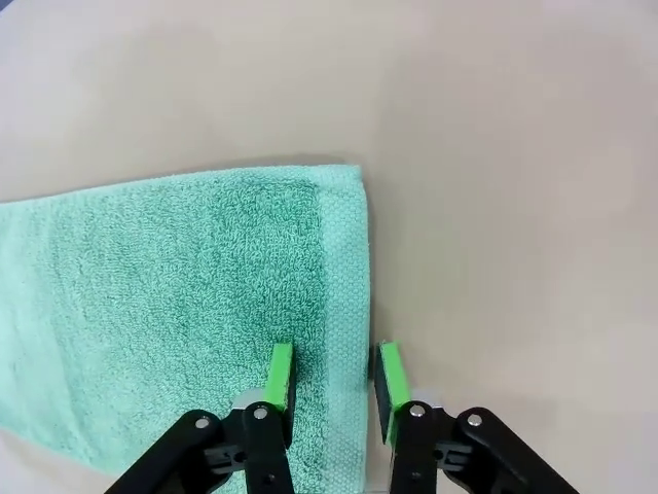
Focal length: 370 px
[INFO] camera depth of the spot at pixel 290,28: 5.3 inches.
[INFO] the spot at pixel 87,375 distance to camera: 6.2 inches.
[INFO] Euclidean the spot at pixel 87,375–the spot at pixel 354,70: 7.5 inches.
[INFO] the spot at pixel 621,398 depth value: 5.7 inches.
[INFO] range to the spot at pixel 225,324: 5.6 inches.
